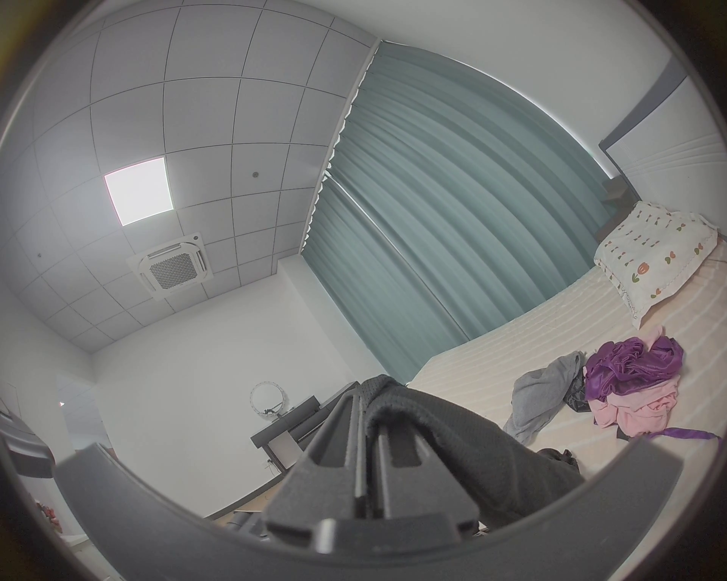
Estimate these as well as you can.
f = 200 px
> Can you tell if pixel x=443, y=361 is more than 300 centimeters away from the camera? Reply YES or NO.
NO
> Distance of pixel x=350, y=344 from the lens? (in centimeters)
299.6 centimeters
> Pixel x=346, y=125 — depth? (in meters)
1.792 meters
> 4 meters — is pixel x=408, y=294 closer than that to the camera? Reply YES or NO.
YES
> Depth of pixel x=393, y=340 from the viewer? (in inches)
100.9 inches
